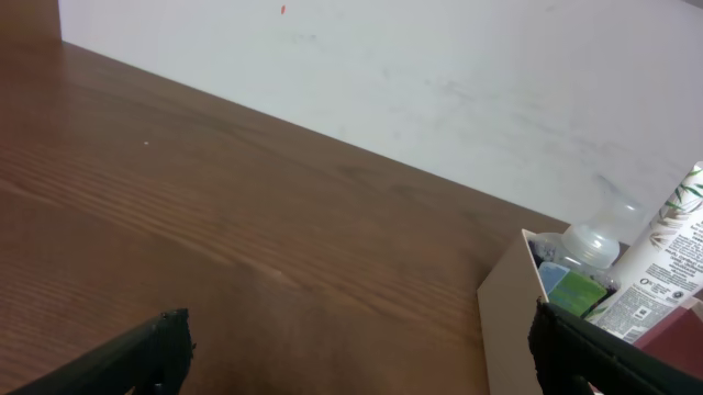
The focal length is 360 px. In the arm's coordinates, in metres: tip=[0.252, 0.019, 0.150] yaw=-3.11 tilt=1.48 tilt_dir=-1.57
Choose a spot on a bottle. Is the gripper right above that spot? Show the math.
Bottle: pixel (575, 256)
Going straight down, the gripper lands: below the picture
Offset right in the picture ~ 0.216 m
Offset up in the picture ~ 0.165 m
Picture right, in the arm's axes = (cos(yaw), sin(yaw)) = (cos(-3.11), sin(-3.11)) = (-1.000, -0.032)
Picture up, in the arm's axes = (-sin(yaw), cos(yaw)) = (0.032, -1.000)
Move = offset right * picture right + offset up * picture up = 0.216 * (-1.000, -0.032) + 0.165 * (0.032, -1.000) = (-0.211, -0.172) m
New position = tip + move = (0.252, 0.019) + (-0.211, -0.172) = (0.041, -0.153) m
Length of the move = sqrt((-0.211)**2 + (-0.172)**2) = 0.272 m
Lined up (within 0.02 m)? 0.272 >= 0.02, so no
